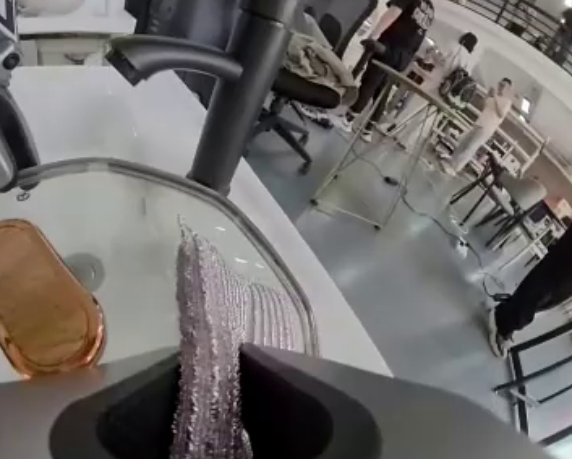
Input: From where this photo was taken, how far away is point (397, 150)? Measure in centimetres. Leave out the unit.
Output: 274.5
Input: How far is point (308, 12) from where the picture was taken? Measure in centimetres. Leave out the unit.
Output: 107.3
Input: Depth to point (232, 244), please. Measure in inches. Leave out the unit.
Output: 7.6
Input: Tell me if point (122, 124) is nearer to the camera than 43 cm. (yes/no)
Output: Yes.
